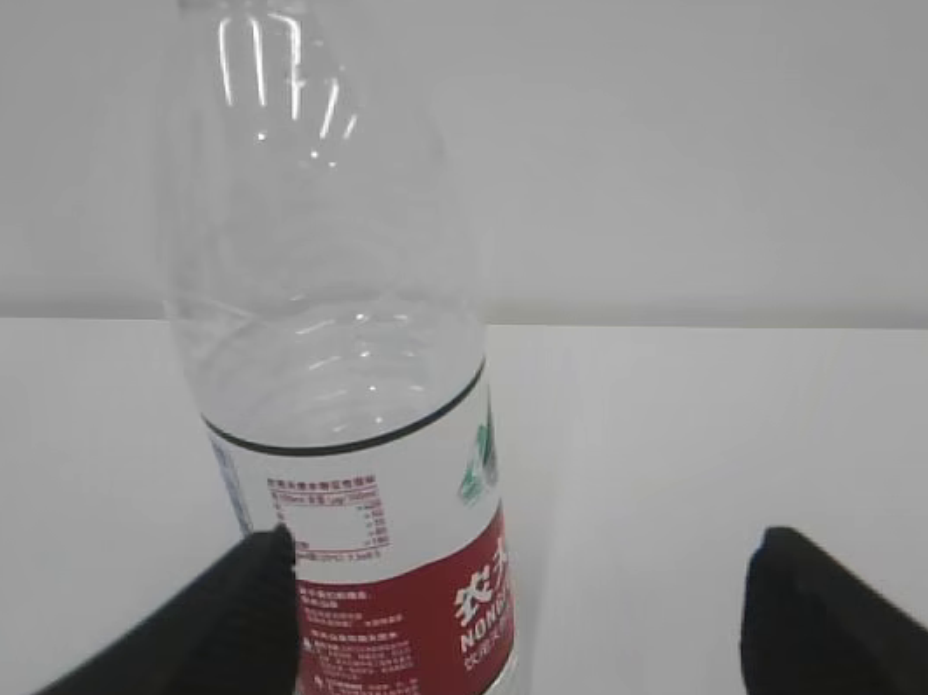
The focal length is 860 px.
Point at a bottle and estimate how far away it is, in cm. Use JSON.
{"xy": [271, 297], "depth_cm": 16.2}
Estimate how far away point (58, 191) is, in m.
0.449
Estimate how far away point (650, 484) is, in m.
0.340
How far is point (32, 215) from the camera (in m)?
0.460
